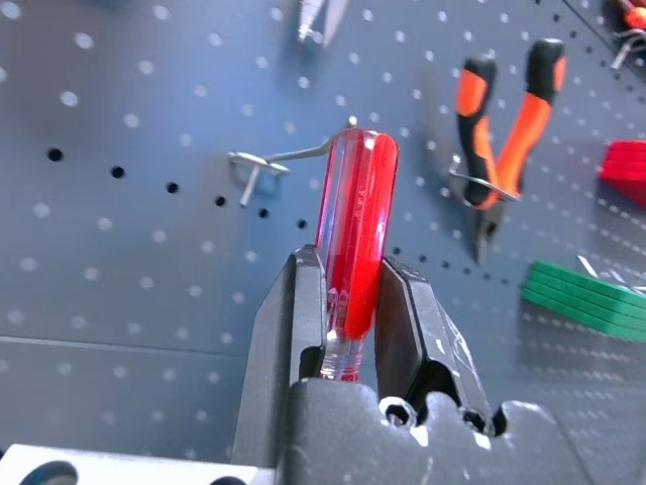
Distance from the surface at 382,366 to the surface at 537,275? -> 27.1 centimeters
Distance from the surface at 115,332 to the surface at 571,281? -> 31.5 centimeters
Distance from the surface at 612,91 to the surface at 34,169? -> 42.2 centimeters
is the surface at 115,332 closer than 9 centimeters to the camera -> no
How far from the camera would you say the surface at 612,91 is? -> 33.4 centimeters
Could you check which is nearer to the camera, the surface at 382,366 or the surface at 537,275? -> the surface at 382,366
